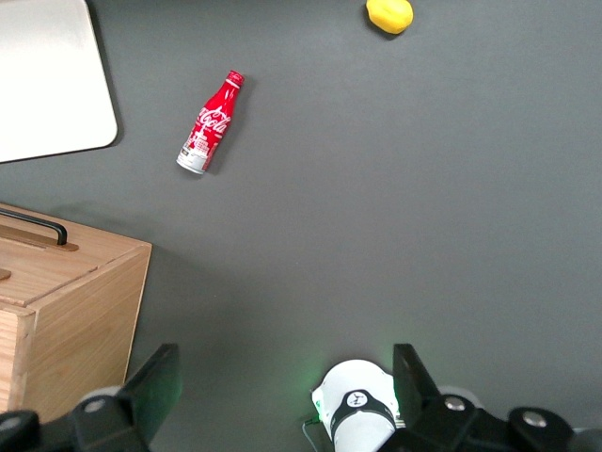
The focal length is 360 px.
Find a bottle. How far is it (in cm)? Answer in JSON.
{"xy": [195, 155], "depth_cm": 62.5}
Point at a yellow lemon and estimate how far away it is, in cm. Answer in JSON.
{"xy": [391, 16], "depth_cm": 60.6}
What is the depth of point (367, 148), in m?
0.68
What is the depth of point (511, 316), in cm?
75.0
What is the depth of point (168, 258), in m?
0.72
